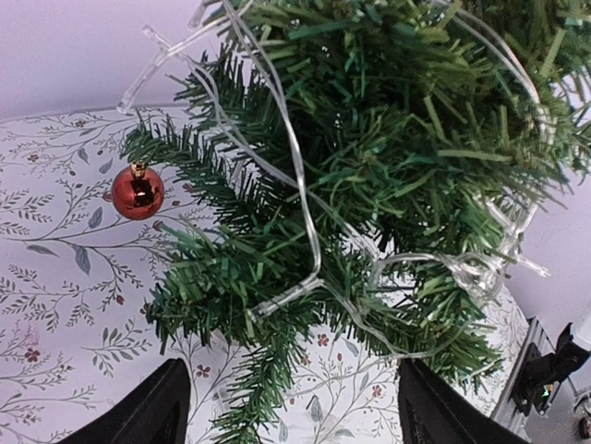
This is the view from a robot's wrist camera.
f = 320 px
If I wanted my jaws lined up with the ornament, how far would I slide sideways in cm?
left by 12.4cm
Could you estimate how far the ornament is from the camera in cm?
23.2cm
